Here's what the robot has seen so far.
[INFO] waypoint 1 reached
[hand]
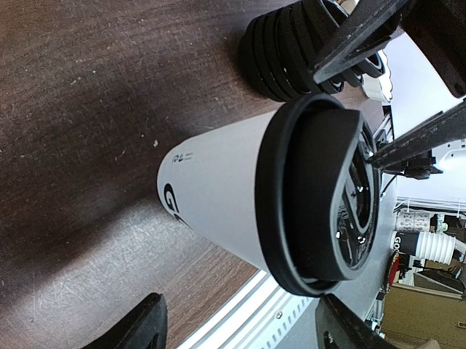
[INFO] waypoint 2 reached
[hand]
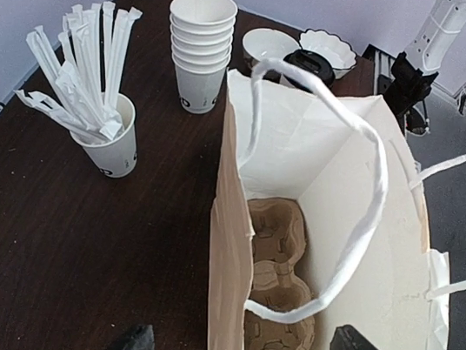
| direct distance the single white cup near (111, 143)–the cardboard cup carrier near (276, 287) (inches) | 10.1 |
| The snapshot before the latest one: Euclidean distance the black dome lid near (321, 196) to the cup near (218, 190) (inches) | 1.6 |
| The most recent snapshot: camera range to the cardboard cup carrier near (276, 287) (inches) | 12.3 |
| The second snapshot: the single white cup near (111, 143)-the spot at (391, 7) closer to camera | single white cup near (111, 143) |
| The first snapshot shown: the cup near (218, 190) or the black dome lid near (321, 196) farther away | cup |
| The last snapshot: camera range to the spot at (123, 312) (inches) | 13.3 |
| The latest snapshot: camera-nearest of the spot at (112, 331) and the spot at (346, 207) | spot at (346, 207) |
